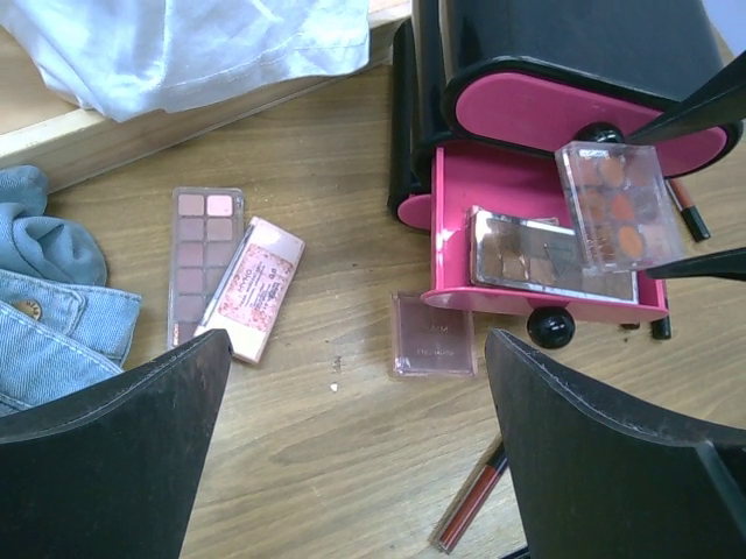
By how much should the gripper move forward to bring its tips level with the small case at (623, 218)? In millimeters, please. 103 millimeters.
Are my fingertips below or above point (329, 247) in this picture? Below.
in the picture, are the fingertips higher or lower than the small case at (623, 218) Lower.
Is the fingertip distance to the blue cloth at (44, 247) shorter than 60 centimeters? Yes.
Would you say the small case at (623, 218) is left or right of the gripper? Right.
